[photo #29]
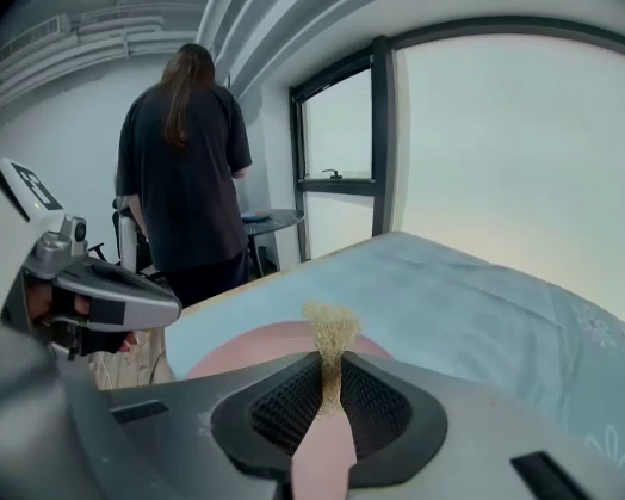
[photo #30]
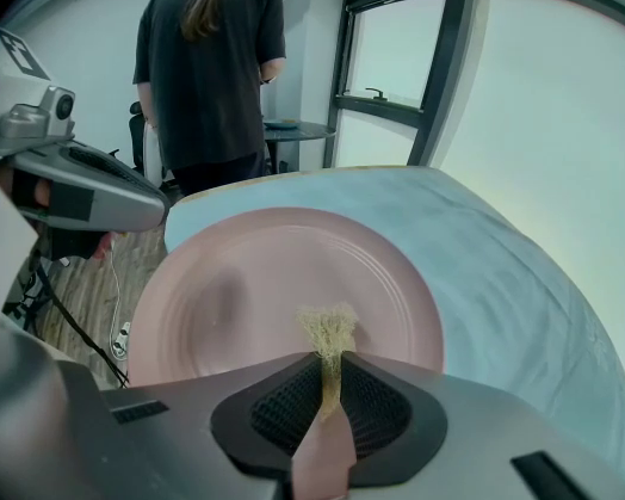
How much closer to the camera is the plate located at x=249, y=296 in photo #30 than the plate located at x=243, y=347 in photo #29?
5.2 cm
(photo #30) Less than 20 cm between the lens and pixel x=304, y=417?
yes
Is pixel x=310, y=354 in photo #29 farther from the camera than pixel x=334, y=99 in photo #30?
no
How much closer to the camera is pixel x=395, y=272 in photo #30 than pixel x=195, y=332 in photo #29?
9.8 cm
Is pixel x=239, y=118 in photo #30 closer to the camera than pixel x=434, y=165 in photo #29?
yes
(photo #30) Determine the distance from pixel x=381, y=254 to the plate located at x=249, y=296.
14.2 cm
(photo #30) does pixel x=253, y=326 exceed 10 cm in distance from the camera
yes
